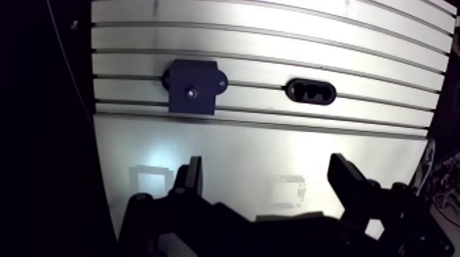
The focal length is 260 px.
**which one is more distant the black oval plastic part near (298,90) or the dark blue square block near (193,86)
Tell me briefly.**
The black oval plastic part is farther.

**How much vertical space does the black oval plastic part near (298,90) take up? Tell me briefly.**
It stands 2.8 centimeters high.

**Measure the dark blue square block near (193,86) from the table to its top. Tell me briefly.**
I'd say 7.1 centimeters.

